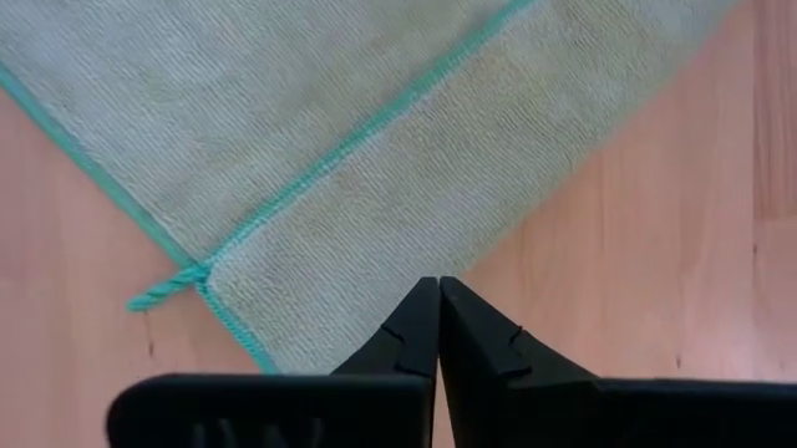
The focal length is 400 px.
(1) How far is it, along the gripper's heading, from the fingertips to the stitched teal hem @ (226, 315)? Measure in cm. Digits only.
Solution: 4.6
(2) For alignment with the stitched teal hem @ (226, 315), would you move the gripper left or right?
Solution: left
(3) Based on the wrist camera, what up or down move of the end effector aligns it with the stitched teal hem @ (226, 315)? Measure in cm. Digits only. Count down as positive.
Solution: 3.5
